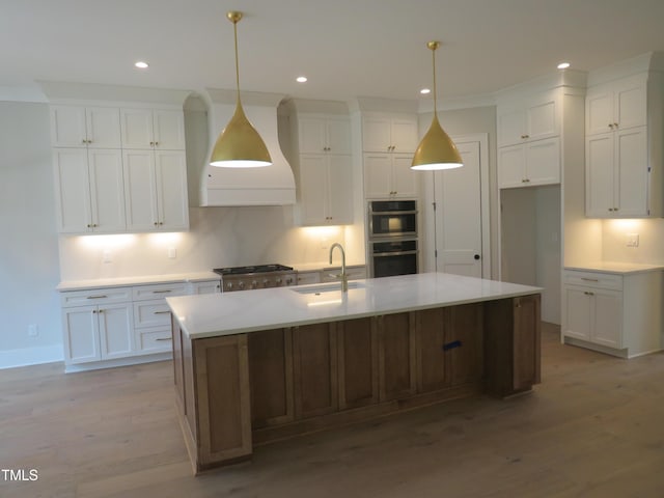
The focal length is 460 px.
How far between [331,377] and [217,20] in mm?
2553

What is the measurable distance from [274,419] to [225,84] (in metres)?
3.35

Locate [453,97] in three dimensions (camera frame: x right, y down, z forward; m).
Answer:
(1.44, -1.80, 5.48)

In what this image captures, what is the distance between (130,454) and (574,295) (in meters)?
4.33

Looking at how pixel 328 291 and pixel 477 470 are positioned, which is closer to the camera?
pixel 477 470

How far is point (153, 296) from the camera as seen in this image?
4.74m

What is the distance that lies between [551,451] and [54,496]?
110 inches

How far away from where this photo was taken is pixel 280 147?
5.64m

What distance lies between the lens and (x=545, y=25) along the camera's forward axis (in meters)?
3.49

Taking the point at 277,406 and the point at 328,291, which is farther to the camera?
the point at 328,291

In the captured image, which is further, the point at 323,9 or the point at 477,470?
the point at 323,9

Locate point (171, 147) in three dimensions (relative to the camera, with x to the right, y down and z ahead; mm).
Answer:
(-1718, -1084, 4977)

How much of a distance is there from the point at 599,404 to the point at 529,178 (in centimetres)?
258

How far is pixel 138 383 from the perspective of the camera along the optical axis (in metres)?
4.18

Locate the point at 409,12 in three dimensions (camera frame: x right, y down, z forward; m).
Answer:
(0.53, -1.62, 3.19)

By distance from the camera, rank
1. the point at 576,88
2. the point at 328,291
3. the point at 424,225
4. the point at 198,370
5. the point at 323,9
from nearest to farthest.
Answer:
the point at 198,370, the point at 323,9, the point at 328,291, the point at 576,88, the point at 424,225

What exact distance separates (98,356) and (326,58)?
11.6ft

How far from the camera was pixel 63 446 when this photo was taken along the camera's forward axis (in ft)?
9.87

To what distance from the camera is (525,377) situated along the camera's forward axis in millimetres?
3564

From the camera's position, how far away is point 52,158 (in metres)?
4.69

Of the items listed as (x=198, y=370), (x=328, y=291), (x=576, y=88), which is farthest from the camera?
(x=576, y=88)

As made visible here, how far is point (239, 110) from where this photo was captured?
117 inches

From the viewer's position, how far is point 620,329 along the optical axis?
440 cm
